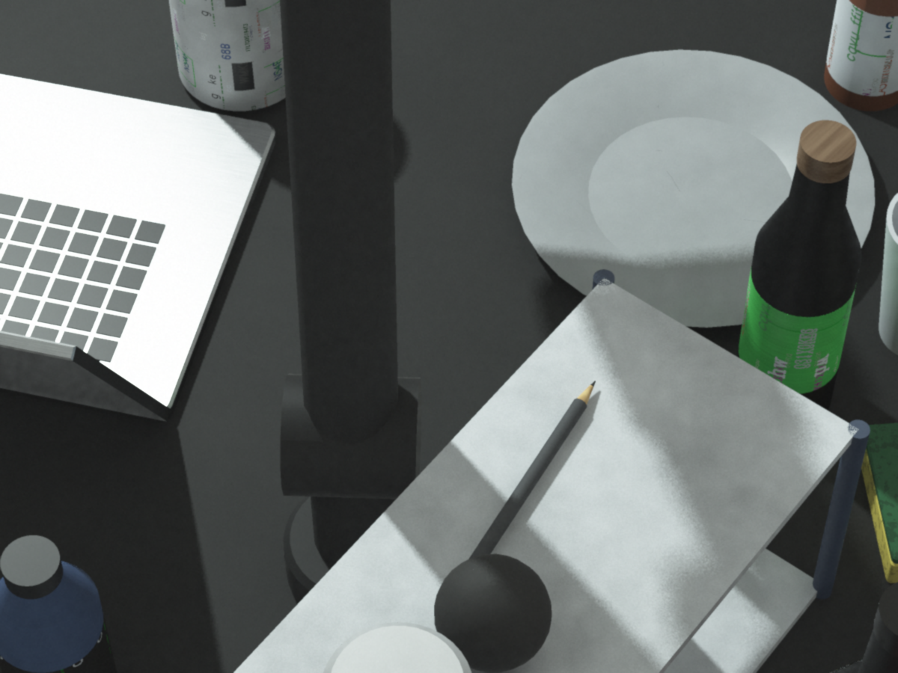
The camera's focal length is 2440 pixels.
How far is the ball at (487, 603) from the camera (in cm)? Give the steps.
Actual span ~ 5.6 cm
Opposite edges: (454, 568), (535, 654)
Span in pixels = sqrt((535 - 454)**2 + (654 - 568)**2) = 118 px
Distance from the camera = focal length * actual span / span in pixels = 2440 * 5.6 / 118 = 115.8 cm
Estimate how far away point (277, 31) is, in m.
1.569
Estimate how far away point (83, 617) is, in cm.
125.9
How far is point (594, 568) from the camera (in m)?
1.220
